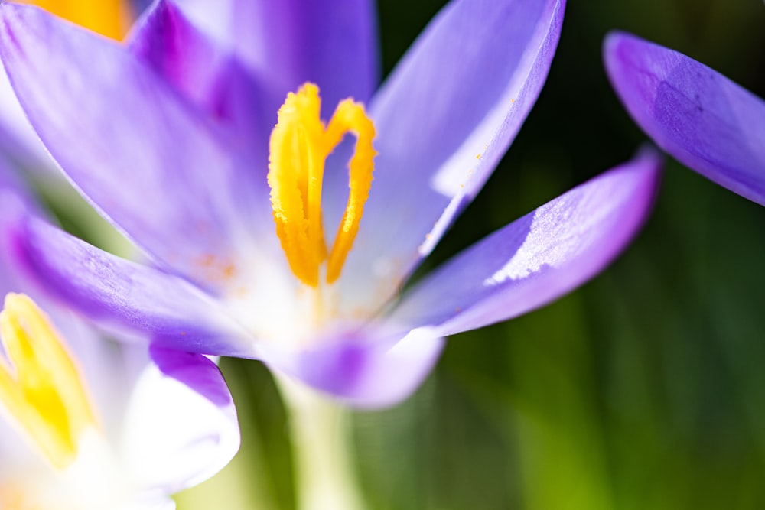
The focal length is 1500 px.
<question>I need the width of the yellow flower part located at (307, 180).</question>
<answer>I'd say 0.008 metres.</answer>
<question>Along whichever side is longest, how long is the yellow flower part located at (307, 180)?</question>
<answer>About 0.015 metres, I think.</answer>
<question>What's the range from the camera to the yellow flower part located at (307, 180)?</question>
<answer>Roughly 0.113 metres from the viewpoint.</answer>
